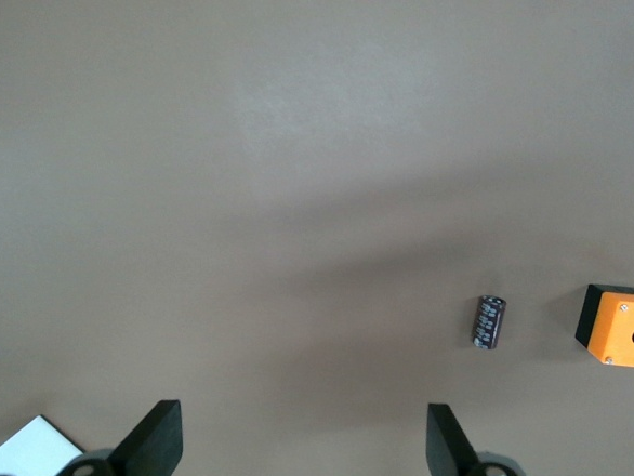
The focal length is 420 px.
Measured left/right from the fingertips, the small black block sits 20 centimeters to the right.
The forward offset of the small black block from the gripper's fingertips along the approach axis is 34 centimeters.
